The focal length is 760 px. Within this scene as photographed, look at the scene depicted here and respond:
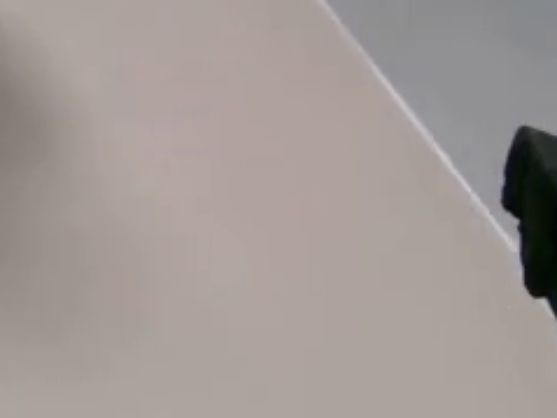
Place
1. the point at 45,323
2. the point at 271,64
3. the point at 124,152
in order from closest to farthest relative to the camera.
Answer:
the point at 45,323, the point at 124,152, the point at 271,64

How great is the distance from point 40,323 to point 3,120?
13.4cm

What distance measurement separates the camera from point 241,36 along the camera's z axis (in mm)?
598

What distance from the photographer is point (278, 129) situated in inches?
22.01

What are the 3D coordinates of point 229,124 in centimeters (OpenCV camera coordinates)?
(-3.7, -5.9, 53.8)

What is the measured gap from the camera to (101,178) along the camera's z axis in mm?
461

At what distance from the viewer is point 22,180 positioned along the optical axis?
0.43m

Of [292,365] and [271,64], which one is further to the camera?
[271,64]

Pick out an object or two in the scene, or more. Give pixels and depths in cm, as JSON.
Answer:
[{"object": "counter", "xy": [173, 379], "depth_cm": 41.5}]

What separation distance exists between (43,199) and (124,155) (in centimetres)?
6.7

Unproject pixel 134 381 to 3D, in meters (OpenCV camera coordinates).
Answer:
(-0.078, 0.092, 0.403)

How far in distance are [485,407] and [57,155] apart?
0.32m

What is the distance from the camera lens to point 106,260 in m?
0.43

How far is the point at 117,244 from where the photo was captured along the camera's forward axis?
1.448ft

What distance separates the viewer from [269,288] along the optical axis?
47.9 centimetres

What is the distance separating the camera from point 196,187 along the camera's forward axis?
493mm

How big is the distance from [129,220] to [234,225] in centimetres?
7.2
